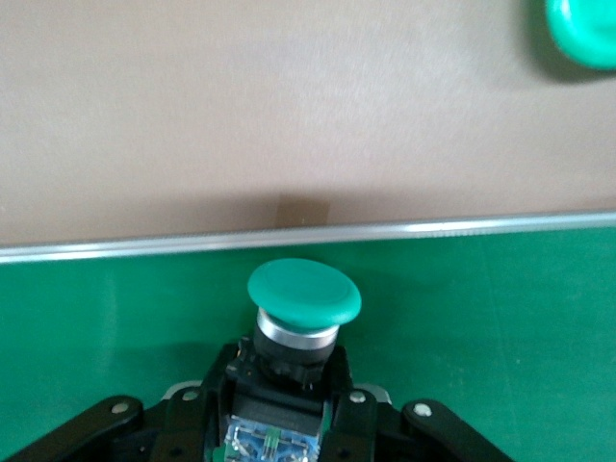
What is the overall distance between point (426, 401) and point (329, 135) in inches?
5.63

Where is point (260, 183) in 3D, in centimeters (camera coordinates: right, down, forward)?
(-2.9, -2.8, 21.5)

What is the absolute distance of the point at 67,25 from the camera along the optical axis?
0.671 feet

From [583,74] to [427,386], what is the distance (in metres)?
0.173

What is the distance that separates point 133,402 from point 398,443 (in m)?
0.080

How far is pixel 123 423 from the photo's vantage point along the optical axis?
0.338ft

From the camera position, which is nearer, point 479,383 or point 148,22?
point 479,383

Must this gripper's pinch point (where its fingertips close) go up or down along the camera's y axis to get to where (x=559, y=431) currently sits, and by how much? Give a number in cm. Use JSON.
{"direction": "down", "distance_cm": 2.4}

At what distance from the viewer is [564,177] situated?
199 millimetres

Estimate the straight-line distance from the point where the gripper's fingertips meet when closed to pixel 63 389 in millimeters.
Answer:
105

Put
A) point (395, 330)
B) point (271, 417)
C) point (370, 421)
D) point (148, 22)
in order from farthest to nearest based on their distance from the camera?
1. point (148, 22)
2. point (395, 330)
3. point (271, 417)
4. point (370, 421)

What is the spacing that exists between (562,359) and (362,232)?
0.313ft

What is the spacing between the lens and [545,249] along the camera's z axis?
5.48 inches

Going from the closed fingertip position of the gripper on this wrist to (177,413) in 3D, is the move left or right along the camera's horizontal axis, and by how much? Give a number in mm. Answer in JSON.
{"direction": "left", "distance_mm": 28}

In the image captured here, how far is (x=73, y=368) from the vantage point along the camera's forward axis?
16.8 cm

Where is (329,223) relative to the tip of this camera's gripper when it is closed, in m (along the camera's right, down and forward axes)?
(0.022, -0.065, 0.052)

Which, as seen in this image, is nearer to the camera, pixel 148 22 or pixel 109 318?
pixel 109 318

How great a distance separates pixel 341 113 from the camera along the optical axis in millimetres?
202

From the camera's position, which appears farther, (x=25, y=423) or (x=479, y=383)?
(x=25, y=423)

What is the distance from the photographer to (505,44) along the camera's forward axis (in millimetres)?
187

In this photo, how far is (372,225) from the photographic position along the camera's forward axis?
21.4 cm

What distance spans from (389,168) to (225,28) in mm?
116

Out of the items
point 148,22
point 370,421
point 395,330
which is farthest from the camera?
point 148,22

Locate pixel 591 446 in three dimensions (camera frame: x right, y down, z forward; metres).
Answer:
(0.118, 0.089, 0.155)

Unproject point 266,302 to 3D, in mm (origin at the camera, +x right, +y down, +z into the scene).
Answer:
(-15, 24, 127)

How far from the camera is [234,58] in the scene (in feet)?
0.659

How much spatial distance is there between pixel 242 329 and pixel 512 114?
0.174 meters
